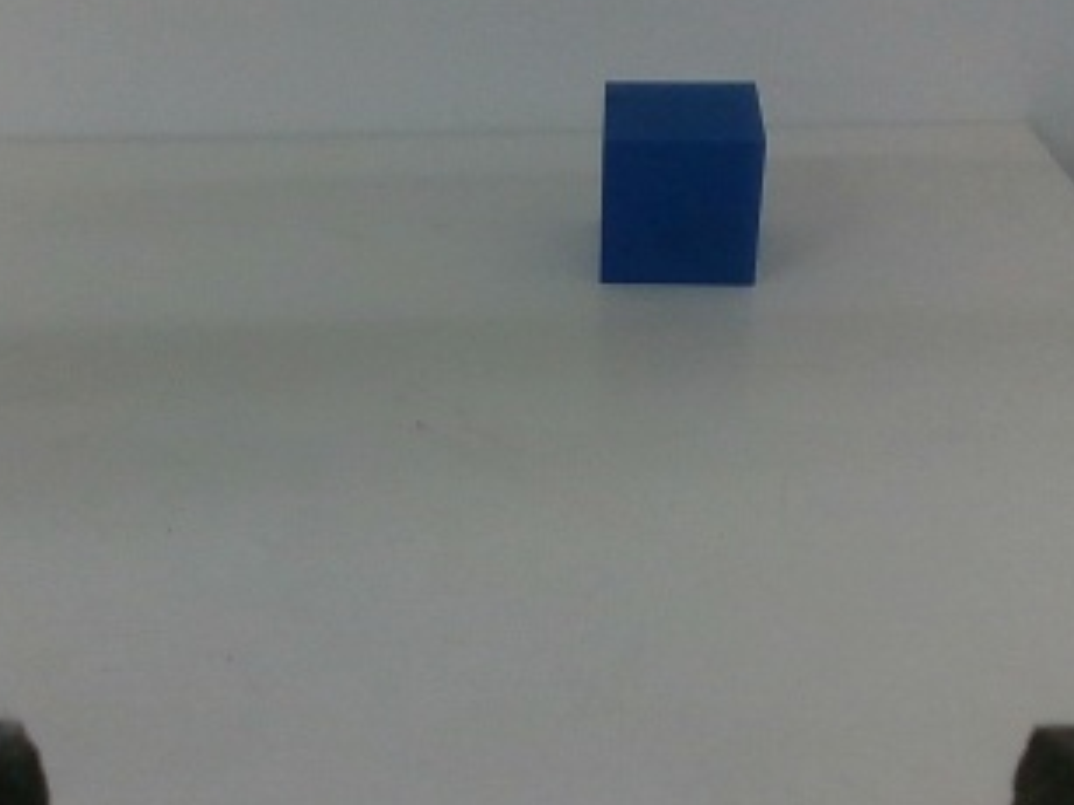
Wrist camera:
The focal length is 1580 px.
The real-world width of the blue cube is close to 1.9 inches.
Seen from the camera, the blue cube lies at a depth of 19.5 inches.
